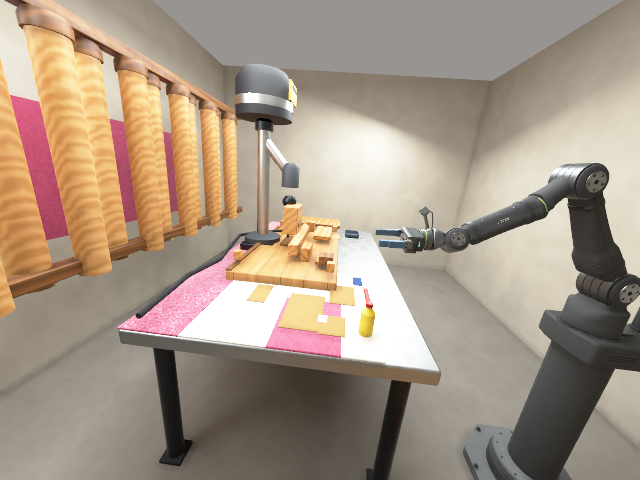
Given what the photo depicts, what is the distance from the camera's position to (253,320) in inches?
35.61

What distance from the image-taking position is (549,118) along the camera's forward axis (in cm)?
208.6

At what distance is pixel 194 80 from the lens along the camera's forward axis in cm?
263.9

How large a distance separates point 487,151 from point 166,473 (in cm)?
396.8

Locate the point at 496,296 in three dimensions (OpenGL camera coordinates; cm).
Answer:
(188.9, -60.5, -252.0)

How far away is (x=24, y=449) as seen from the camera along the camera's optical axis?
1.073 metres

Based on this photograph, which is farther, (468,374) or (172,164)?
(172,164)

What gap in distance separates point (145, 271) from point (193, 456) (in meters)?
1.694

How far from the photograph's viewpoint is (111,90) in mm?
1729

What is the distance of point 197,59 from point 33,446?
3373mm

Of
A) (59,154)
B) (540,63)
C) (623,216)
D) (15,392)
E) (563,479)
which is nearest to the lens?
(59,154)

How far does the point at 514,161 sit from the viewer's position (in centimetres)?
245.7

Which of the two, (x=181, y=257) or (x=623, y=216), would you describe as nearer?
(x=623, y=216)

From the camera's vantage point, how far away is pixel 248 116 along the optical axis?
1494 millimetres

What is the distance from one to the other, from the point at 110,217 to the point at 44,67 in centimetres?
62.0

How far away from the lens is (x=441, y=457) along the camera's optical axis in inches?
46.38

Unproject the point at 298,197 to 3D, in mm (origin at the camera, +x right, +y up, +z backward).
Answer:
(-327, 647, -3585)

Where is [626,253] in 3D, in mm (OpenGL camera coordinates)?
(1876, -83, -1442)

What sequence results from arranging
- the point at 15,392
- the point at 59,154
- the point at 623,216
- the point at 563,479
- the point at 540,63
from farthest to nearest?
the point at 540,63, the point at 623,216, the point at 15,392, the point at 563,479, the point at 59,154

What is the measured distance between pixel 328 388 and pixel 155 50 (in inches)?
121.12

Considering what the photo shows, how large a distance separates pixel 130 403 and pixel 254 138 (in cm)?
317.5

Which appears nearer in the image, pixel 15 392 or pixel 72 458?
pixel 72 458

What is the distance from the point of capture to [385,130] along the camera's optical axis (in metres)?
3.236
